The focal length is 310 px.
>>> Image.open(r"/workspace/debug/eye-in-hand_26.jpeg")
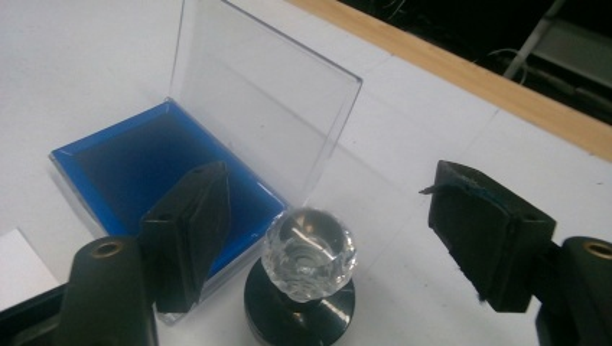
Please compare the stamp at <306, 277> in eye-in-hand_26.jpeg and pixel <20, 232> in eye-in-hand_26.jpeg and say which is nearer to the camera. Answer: stamp at <306, 277> in eye-in-hand_26.jpeg
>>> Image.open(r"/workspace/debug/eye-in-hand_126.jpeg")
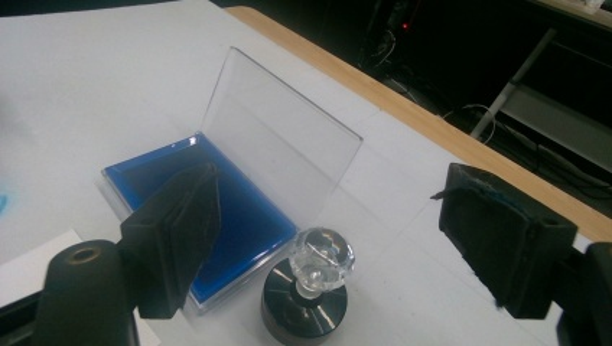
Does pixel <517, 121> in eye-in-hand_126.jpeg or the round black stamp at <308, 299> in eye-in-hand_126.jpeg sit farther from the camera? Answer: pixel <517, 121> in eye-in-hand_126.jpeg
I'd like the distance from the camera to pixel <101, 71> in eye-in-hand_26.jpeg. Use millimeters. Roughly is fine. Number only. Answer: 277
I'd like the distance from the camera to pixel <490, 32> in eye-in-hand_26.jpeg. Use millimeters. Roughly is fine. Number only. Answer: 1463
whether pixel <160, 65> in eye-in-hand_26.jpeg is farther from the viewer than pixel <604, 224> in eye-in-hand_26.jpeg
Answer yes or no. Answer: yes
